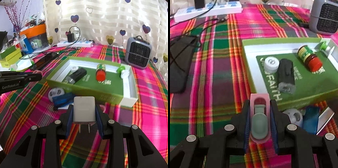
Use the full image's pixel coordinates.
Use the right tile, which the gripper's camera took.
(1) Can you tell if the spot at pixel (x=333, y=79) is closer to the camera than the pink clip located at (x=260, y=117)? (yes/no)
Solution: no
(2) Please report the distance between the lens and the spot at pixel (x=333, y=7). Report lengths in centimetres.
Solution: 26.3
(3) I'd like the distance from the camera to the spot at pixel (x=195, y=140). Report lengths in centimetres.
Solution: 6.8
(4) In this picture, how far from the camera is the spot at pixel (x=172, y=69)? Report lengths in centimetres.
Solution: 20.8
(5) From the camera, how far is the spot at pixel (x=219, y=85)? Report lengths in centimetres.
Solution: 20.7
